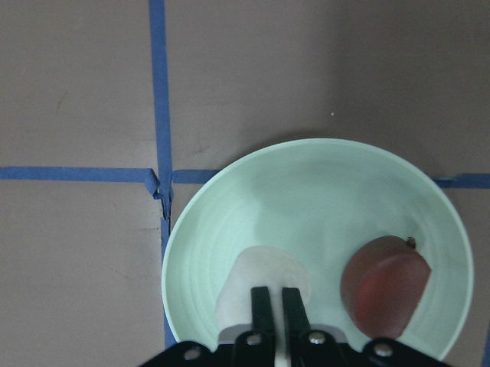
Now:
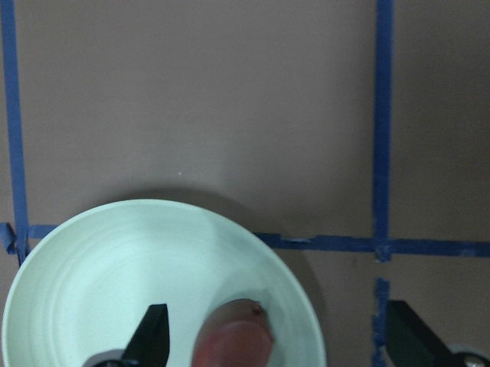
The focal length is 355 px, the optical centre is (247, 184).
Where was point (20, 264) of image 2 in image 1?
[162, 206]
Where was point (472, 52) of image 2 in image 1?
out of view
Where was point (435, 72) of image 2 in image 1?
out of view
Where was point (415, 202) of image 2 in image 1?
out of view
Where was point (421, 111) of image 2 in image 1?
out of view
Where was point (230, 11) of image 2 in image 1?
out of view
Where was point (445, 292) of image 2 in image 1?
out of view
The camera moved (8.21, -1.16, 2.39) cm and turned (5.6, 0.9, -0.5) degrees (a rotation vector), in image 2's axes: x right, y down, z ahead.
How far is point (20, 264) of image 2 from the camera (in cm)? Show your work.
Match in image 1: (162, 206)
Lens distortion: small
Without the rotation = (162, 206) rotated by (-5.6, -0.9, 0.5) degrees = (155, 241)
Disparity in x = 155 - 20 = 135 px
Pixels from centre = 155 - 247 = -92 px
Depth = (focal length · move right - pixels from centre · move ahead) / disparity = (355 · 8.21 - (-92) · 2.39) / 135 = (2914.55 - (-219.88)) / 135 = 3134.43 / 135 = 23.2 cm
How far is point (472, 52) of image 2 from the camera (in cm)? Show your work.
Match in image 1: out of view, so can't triangulate
Depth by eye ≈ 19.2 cm
